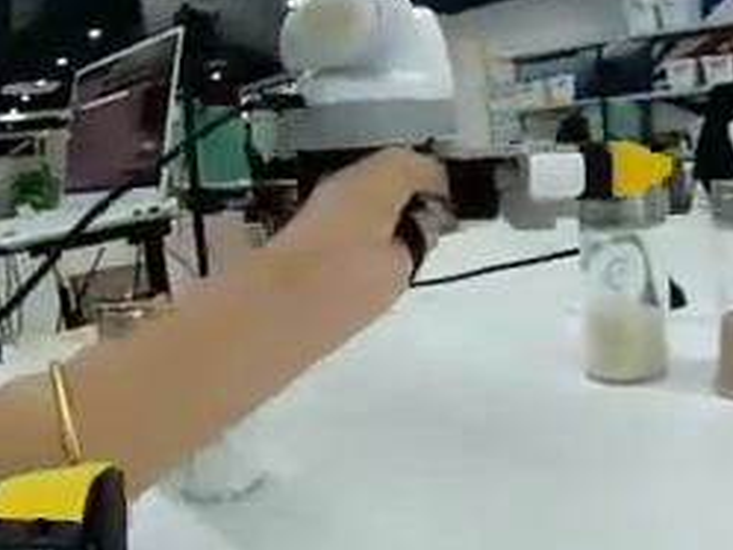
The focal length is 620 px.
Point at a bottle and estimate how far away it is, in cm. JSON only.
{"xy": [622, 319], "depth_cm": 36.1}
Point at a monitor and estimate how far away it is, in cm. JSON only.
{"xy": [125, 89], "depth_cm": 84.8}
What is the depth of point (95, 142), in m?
0.883
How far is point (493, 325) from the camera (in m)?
0.540
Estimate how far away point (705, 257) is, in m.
0.721
